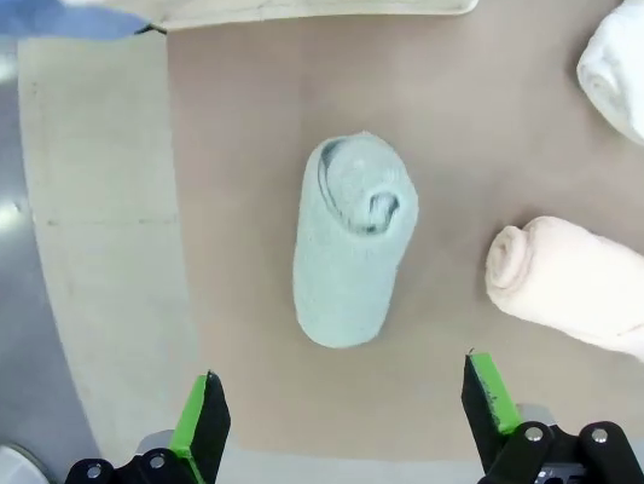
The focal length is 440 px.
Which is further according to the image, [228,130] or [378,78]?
[228,130]

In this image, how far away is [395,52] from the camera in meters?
0.328

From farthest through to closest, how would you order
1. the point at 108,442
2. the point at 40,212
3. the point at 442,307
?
the point at 108,442 > the point at 40,212 > the point at 442,307

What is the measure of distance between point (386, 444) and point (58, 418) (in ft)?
6.636

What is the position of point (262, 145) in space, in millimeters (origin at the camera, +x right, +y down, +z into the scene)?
(-50, -82, 363)

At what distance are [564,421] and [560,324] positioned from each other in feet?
0.655

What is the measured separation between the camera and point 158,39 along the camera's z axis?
45.60 inches

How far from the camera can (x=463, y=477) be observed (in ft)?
5.128

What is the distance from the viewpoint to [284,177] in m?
0.370

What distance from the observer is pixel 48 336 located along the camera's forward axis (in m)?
1.603

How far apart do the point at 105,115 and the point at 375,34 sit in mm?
1211

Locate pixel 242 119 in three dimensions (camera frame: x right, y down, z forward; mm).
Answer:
(-67, -104, 357)

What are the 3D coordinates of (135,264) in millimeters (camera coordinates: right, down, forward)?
(-637, 75, 1408)

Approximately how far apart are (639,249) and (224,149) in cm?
40.7

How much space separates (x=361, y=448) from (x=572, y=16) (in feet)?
1.588

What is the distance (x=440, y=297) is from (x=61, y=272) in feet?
5.100

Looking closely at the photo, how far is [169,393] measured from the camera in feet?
5.199

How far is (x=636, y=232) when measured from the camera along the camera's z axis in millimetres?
346

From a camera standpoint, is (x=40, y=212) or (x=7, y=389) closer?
(x=40, y=212)

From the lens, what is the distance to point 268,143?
0.362 m

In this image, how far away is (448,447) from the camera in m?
0.446

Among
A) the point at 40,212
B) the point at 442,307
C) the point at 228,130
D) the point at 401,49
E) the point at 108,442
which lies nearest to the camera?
the point at 401,49
